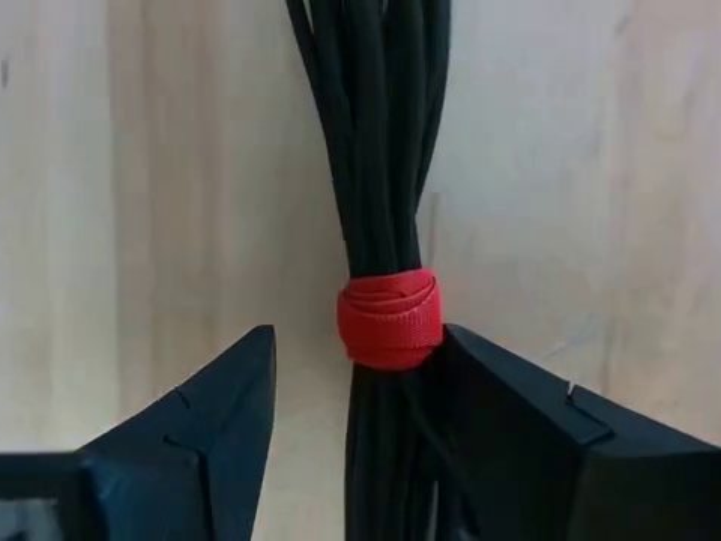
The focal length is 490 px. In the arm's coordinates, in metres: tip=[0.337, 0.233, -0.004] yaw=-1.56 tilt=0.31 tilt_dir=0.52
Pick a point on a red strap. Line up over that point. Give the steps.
Red strap: pixel (389, 317)
Spot straight below the gripper: (369, 352)
Error right in the image ≈ 0.004 m
Error up in the image ≈ 0.010 m
Image right, in the arm's axes = (cos(yaw), sin(yaw)) = (cos(-1.56), sin(-1.56)) = (0.011, -1.000)
Image up, in the arm's axes = (-sin(yaw), cos(yaw)) = (1.000, 0.011)
Move = error right · image right + error up · image up = 0.004 · (0.011, -1.000) + 0.010 · (1.000, 0.011) = (0.010, -0.004) m
Target = tip + move = (0.337, 0.233) + (0.010, -0.004) = (0.347, 0.229) m
Distance to move = √(0.010² + (-0.004)²) = 0.011 m
Already lined up (within 0.02 m)? 0.011 < 0.02, so yes
